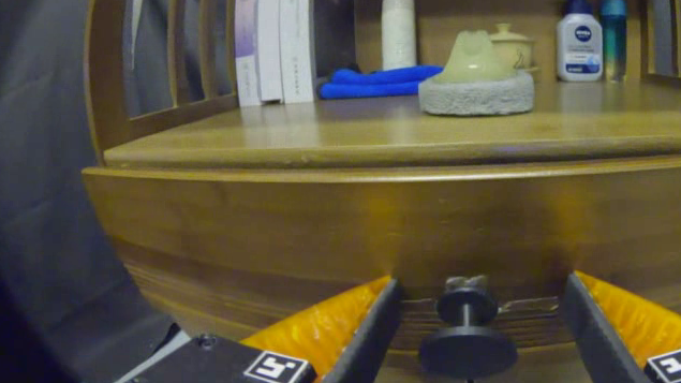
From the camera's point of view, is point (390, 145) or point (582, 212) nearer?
point (582, 212)

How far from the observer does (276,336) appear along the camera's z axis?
0.111 meters

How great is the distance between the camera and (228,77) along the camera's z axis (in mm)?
393

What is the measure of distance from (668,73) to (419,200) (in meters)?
0.424

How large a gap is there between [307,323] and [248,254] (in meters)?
0.077

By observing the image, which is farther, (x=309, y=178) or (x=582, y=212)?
(x=309, y=178)

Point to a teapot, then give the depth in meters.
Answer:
(512,46), 0.328 meters

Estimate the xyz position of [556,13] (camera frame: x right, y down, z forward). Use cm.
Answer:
(27.1, -27.9, 33.9)

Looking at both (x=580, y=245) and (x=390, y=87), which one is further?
(x=390, y=87)

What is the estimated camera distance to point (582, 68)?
32.4cm

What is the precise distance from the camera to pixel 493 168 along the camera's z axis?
0.404 ft

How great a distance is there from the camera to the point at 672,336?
60mm

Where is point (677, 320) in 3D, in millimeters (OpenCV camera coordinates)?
(100, 58, 66)

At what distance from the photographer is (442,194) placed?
0.424 ft

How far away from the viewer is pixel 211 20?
1.131 feet

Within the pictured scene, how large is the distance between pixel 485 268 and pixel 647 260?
0.079m

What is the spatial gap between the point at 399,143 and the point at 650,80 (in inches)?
16.07

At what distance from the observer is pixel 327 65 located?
1.291 ft
